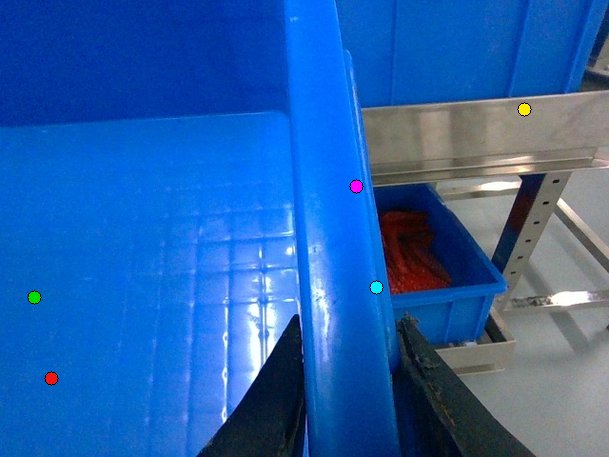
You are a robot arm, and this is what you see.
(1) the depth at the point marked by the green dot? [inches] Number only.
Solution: 9.5
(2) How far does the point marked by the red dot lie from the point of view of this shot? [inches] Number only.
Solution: 8.7
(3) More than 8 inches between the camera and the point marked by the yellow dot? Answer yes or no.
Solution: yes
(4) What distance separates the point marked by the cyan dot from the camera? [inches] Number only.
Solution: 3.1
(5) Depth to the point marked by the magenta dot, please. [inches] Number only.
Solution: 3.4
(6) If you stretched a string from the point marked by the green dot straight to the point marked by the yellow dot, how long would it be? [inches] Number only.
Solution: 20.6
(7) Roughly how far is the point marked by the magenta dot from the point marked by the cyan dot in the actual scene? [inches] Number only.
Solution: 0.9
